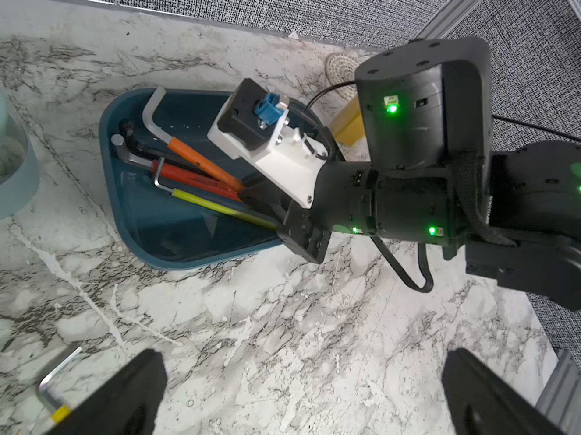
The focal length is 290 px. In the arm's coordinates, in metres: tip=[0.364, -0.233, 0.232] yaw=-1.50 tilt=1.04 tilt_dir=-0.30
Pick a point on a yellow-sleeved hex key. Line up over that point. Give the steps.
Yellow-sleeved hex key: pixel (48, 397)
Spot straight below the gripper: (172, 358)
Error right in the picture ≈ -0.082 m
Error up in the picture ≈ -0.023 m
Picture right, in the arm's axes = (cos(yaw), sin(yaw)) = (cos(-1.50), sin(-1.50)) = (0.071, -0.997)
Picture up, in the arm's axes = (-sin(yaw), cos(yaw)) = (0.997, 0.071)
Move = error right * picture right + error up * picture up = -0.082 * (0.071, -0.997) + (-0.023) * (0.997, 0.071) = (-0.029, 0.080) m
New position = tip + move = (0.364, -0.233) + (-0.029, 0.080) = (0.335, -0.153) m
Distance to move = sqrt((-0.029)^2 + 0.080^2) = 0.085 m
Already lined up (within 0.02 m)? 0.085 >= 0.02, so no
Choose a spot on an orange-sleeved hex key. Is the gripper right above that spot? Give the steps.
Orange-sleeved hex key: pixel (201, 163)
Spot straight below the gripper: (172, 358)
Error right in the picture ≈ -0.015 m, after correcting for the viewing angle (in raw pixels, the point is right of the landing spot)
Error up in the picture ≈ 0.144 m
Picture right, in the arm's axes = (cos(yaw), sin(yaw)) = (cos(-1.50), sin(-1.50)) = (0.071, -0.997)
Picture up, in the arm's axes = (-sin(yaw), cos(yaw)) = (0.997, 0.071)
Move = error right * picture right + error up * picture up = -0.015 * (0.071, -0.997) + 0.144 * (0.997, 0.071) = (0.143, 0.025) m
New position = tip + move = (0.364, -0.233) + (0.143, 0.025) = (0.507, -0.208) m
Distance to move = sqrt(0.143^2 + 0.025^2) = 0.145 m
Lined up (within 0.02 m)? 0.145 >= 0.02, so no
